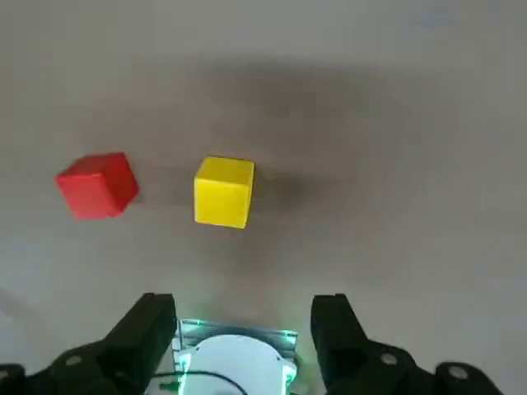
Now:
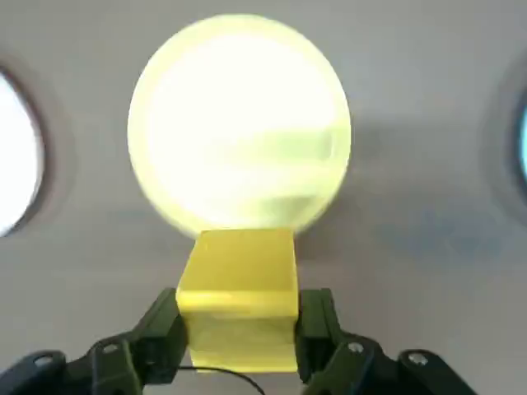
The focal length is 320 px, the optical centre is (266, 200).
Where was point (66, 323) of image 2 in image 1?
out of view
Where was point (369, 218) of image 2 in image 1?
out of view
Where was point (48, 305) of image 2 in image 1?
out of view
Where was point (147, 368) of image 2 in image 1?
on the gripper
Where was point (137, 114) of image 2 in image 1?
out of view
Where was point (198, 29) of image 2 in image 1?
out of view
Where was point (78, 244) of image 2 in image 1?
out of view
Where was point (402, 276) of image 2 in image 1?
out of view
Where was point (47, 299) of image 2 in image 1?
out of view
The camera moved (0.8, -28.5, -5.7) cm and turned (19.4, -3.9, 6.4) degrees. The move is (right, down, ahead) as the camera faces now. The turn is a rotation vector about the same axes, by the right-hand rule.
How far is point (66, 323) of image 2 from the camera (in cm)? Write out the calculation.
Same point in image 1: out of view, so can't triangulate
Depth by eye: about 34.0 cm
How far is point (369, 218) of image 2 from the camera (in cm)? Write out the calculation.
Same point in image 1: out of view, so can't triangulate
Depth by eye: about 28.3 cm
